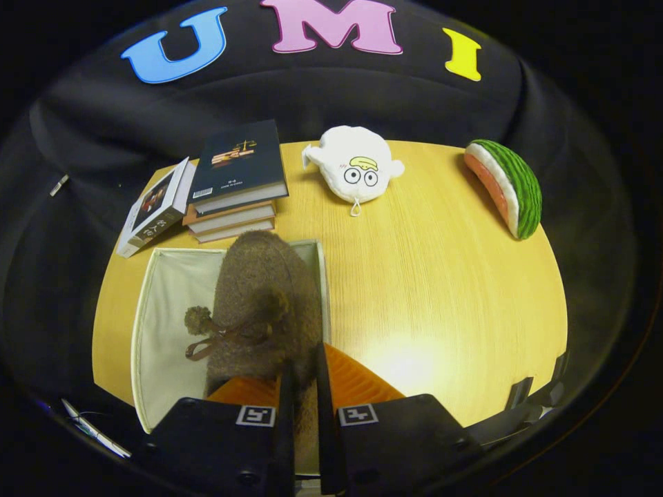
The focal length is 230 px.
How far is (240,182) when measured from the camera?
1.055 feet

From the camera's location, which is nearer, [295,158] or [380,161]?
[380,161]

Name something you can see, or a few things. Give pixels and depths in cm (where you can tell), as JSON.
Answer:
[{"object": "fuzzy brown shoe", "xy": [255, 297]}, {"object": "little pom-poms", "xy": [199, 320]}, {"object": "box", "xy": [163, 324]}, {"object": "bench", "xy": [446, 290], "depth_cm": 34.6}]

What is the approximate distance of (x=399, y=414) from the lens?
59mm

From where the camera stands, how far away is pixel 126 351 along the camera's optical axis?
26.0cm

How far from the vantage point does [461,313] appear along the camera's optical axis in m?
0.32

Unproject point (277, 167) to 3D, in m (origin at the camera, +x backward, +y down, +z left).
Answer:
(-0.336, -0.151, 0.084)

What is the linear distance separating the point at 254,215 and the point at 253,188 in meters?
0.07

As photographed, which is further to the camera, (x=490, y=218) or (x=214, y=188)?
(x=490, y=218)

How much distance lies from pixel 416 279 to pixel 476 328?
15.4 centimetres

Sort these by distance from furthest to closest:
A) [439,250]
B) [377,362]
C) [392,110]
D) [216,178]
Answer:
[392,110] > [439,250] > [216,178] > [377,362]

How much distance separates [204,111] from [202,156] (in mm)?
272

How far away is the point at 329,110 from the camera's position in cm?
55.6

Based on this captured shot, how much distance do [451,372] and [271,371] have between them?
0.32 meters

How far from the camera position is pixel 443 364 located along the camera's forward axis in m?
0.28

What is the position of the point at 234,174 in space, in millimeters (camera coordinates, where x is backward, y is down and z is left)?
(-332, -142, 156)

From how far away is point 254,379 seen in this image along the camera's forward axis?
96 mm

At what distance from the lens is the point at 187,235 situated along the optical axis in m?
0.41
